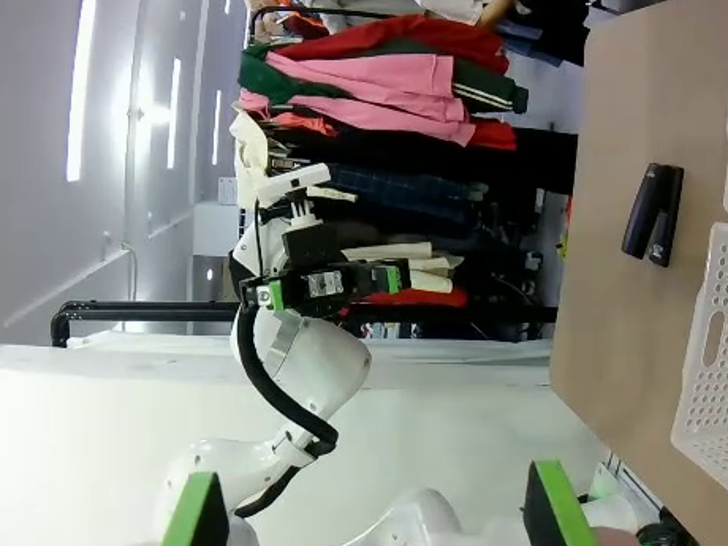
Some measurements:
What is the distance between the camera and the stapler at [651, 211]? Roughly 60cm from the viewpoint.
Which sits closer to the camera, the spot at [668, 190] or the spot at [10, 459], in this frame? Closer: the spot at [668, 190]
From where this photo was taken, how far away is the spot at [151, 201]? About 428cm from the camera.
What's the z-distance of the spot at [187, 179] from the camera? Approximately 513cm.
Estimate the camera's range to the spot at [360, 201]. About 183cm from the camera.
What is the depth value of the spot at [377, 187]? 180cm, roughly.
